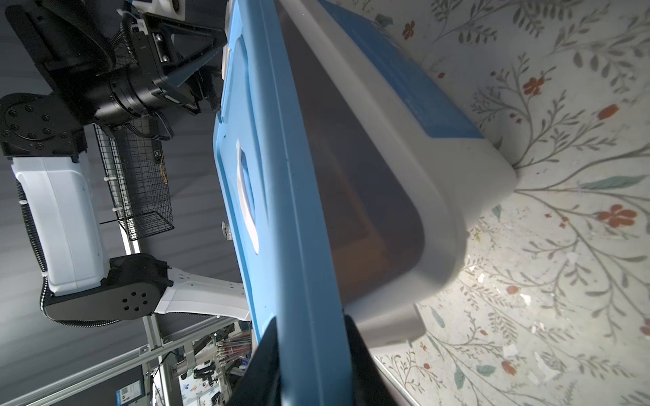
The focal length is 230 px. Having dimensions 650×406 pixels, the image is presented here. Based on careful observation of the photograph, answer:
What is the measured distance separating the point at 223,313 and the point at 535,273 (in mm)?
485

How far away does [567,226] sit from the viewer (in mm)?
182

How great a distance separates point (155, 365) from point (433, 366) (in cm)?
94.1

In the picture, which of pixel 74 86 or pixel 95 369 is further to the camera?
pixel 95 369

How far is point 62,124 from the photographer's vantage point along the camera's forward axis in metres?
0.260

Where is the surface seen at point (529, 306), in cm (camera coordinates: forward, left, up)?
(21.0, -20.0, -9.4)

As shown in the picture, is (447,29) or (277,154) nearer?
(277,154)

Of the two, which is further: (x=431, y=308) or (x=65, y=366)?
(x=65, y=366)

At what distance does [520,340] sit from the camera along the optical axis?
0.719 ft

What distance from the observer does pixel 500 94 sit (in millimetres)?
204

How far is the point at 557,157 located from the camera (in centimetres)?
18.1

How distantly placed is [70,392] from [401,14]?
110.7 centimetres

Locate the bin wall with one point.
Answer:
(457, 197)

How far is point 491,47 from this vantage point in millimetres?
204

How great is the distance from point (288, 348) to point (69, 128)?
35.8 centimetres

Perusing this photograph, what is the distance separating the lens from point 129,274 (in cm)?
35.0

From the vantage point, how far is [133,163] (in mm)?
580

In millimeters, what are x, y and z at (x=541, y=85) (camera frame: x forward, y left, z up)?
(182, -183, 84)
